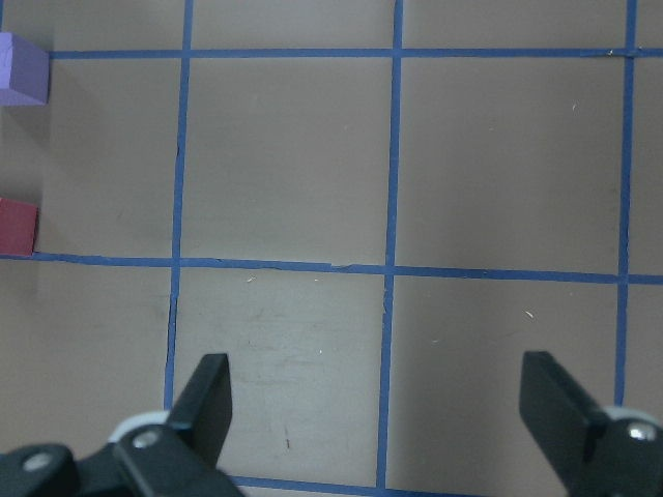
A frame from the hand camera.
[request] Say the depth of pixel 125,334. Answer in meters.
[reply] Approx. 0.550 meters
[request] From pixel 434,57, how far is pixel 365,227 (meters)?
[reply] Approx. 0.200 meters
[request] Give me the range from the camera to pixel 314,466. Answer in meters.
[reply] Approx. 0.526 meters
[request] What's the depth of pixel 39,362 in this frame (meters)?
[reply] Approx. 0.559 meters
[request] Compute the norm of the vector from pixel 365,354 to pixel 599,122. Answer in meters.
[reply] Approx. 0.349 meters
